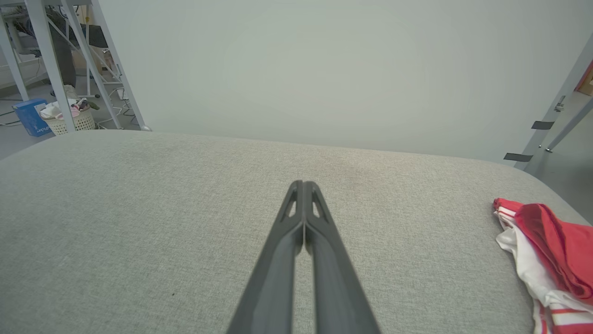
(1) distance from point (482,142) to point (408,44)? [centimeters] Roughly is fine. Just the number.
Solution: 32
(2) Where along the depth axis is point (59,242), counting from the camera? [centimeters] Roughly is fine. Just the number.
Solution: 26
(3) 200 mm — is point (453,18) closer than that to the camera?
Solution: no
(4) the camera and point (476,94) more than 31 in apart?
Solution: no
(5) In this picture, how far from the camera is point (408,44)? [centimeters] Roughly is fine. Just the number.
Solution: 50
